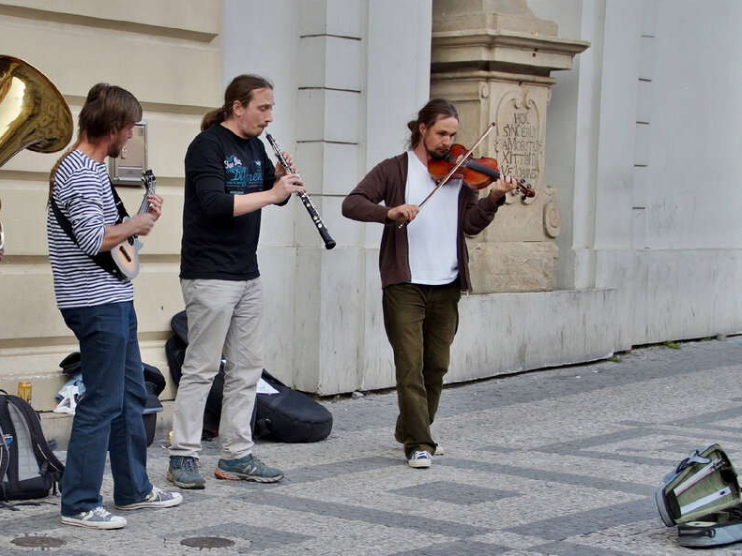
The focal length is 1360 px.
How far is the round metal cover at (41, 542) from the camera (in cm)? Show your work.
Opposite edges: (12, 540), (63, 543)
True span ≈ 19.8 cm
Span in the image = √((63 − 12)² + (543 − 540)²) = 51 px
Depth = focal length × true span ÷ span in the image = 1360 × 19.8 ÷ 51 = 528.0 cm
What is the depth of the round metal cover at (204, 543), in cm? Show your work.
Opposite edges: (180, 542), (234, 542)
True span ≈ 21.0 cm
Span in the image = 234 − 180 = 54 px
Depth = focal length × true span ÷ span in the image = 1360 × 21.0 ÷ 54 = 528.9 cm
